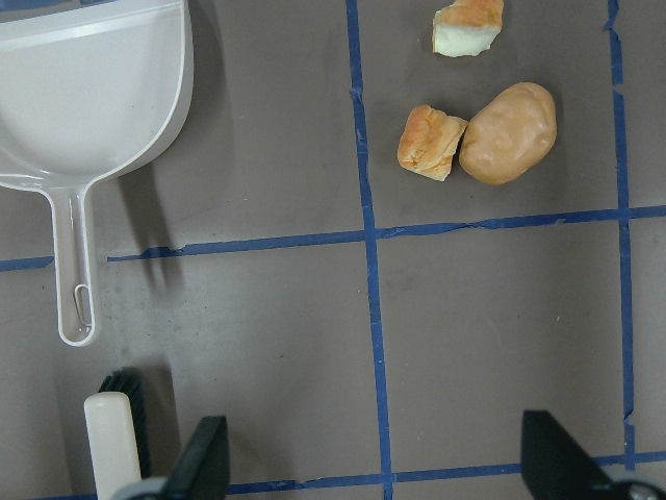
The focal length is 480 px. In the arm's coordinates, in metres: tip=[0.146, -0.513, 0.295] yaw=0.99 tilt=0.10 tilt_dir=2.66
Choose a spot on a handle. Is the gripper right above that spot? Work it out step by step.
Handle: at (73, 242)
Going straight down, the gripper lands at: (352, 306)
Error right in the picture ≈ -0.222 m
Error up in the picture ≈ 0.067 m
Picture right, in the arm's axes = (cos(yaw), sin(yaw)) = (cos(0.99), sin(0.99)) = (0.549, 0.836)
Picture up, in the arm's axes = (-sin(yaw), cos(yaw)) = (-0.836, 0.549)
Move = error right * picture right + error up * picture up = -0.222 * (0.549, 0.836) + 0.067 * (-0.836, 0.549) = (-0.178, -0.149) m
Target = tip + move = (0.146, -0.513) + (-0.178, -0.149) = (-0.032, -0.662) m
Length of the move = sqrt((-0.178)^2 + (-0.149)^2) = 0.232 m
Lined up (within 0.02 m)? 0.232 >= 0.02, so no
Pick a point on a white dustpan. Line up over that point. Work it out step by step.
White dustpan: at (96, 78)
Going straight down, the gripper lands at: (352, 306)
Error right in the picture ≈ -0.229 m
Error up in the picture ≈ 0.217 m
Picture right, in the arm's axes = (cos(yaw), sin(yaw)) = (cos(0.99), sin(0.99)) = (0.549, 0.836)
Picture up, in the arm's axes = (-sin(yaw), cos(yaw)) = (-0.836, 0.549)
Move = error right * picture right + error up * picture up = -0.229 * (0.549, 0.836) + 0.217 * (-0.836, 0.549) = (-0.307, -0.072) m
Target = tip + move = (0.146, -0.513) + (-0.307, -0.072) = (-0.161, -0.585) m
Length of the move = sqrt((-0.307)^2 + (-0.072)^2) = 0.315 m
Lined up to begin with (within 0.02 m)? 0.315 >= 0.02, so no
